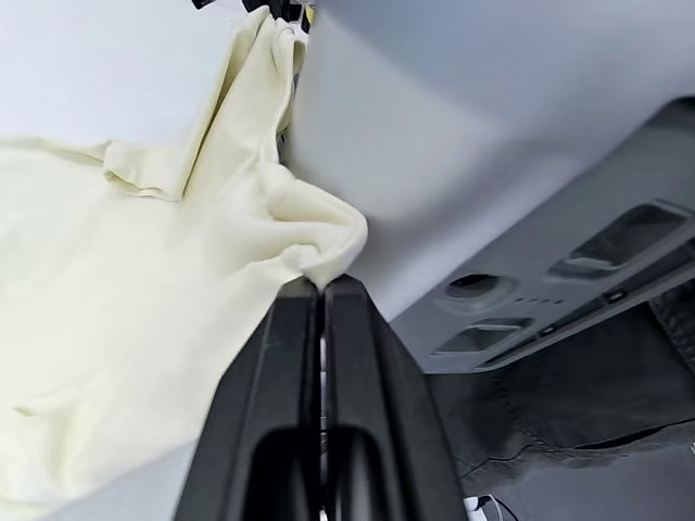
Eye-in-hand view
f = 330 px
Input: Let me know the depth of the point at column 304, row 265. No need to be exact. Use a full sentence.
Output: Along the camera's viewing axis, the point at column 304, row 265 is 8 cm out.
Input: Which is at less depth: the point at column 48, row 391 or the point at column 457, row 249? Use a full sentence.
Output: Between the point at column 48, row 391 and the point at column 457, row 249, the one that comes first in depth is the point at column 457, row 249.
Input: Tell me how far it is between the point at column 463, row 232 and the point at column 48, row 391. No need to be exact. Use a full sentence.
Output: The Euclidean distance from the point at column 463, row 232 to the point at column 48, row 391 measures 21 cm.
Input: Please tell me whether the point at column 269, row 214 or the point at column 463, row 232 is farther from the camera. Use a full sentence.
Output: Of the point at column 269, row 214 and the point at column 463, row 232, the more distant from the viewpoint is the point at column 269, row 214.
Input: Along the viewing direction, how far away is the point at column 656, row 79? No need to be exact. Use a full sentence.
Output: From where the picture was taken, the point at column 656, row 79 is about 9 cm away.
